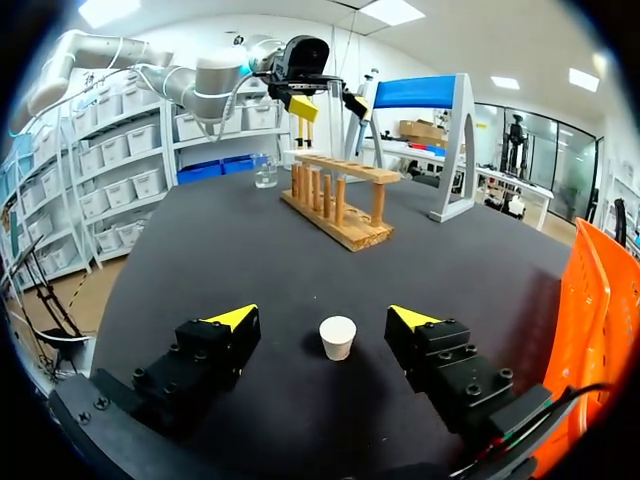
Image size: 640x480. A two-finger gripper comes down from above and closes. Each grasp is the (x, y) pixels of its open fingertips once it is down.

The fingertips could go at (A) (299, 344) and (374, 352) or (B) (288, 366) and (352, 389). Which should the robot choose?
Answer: A

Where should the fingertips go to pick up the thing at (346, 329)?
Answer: [[303, 344], [369, 347]]

